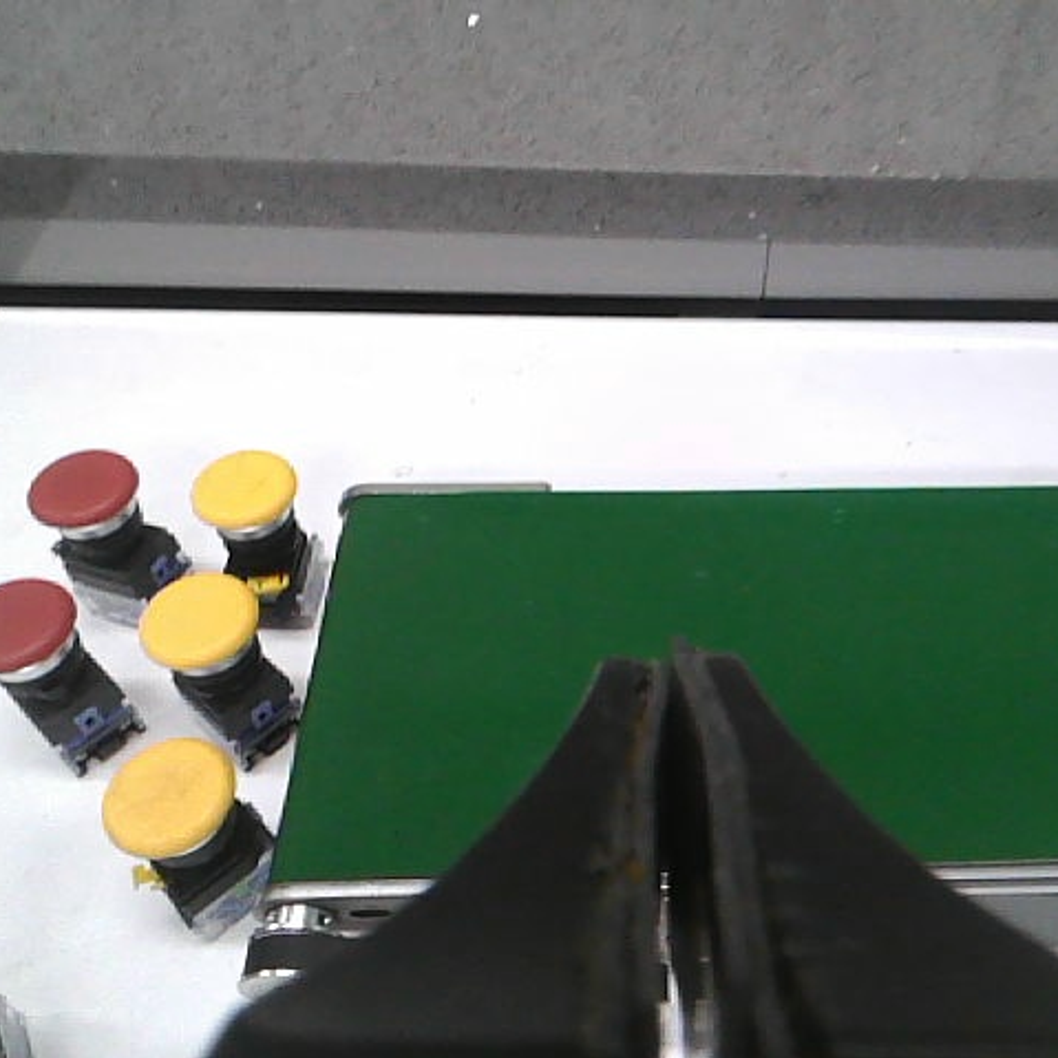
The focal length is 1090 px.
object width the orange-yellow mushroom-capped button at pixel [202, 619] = 4 cm
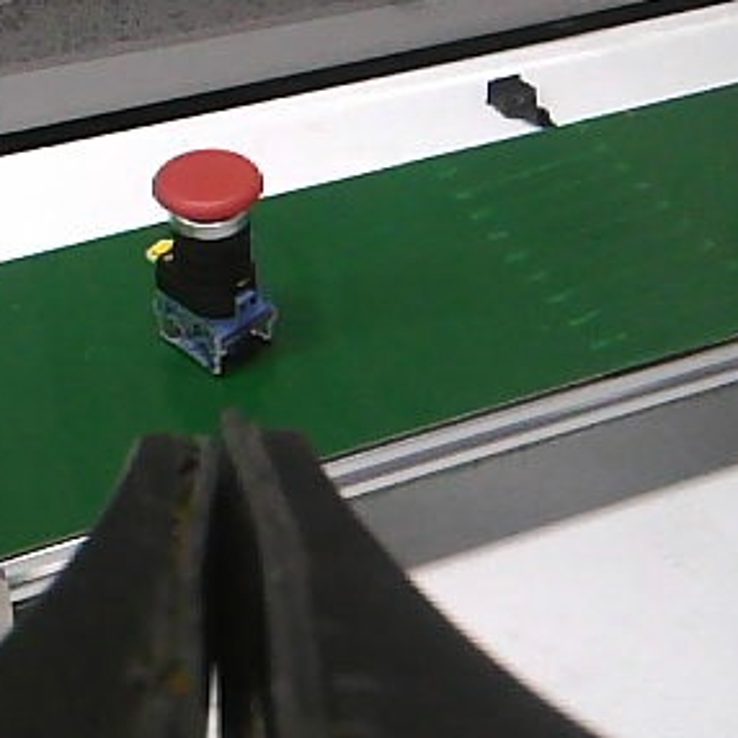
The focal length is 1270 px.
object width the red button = 4 cm
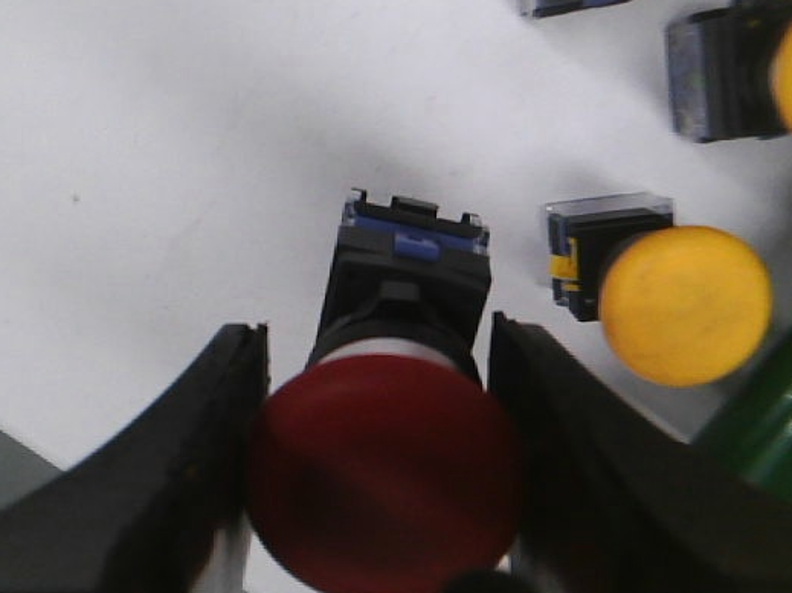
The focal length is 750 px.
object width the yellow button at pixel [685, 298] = 4 cm
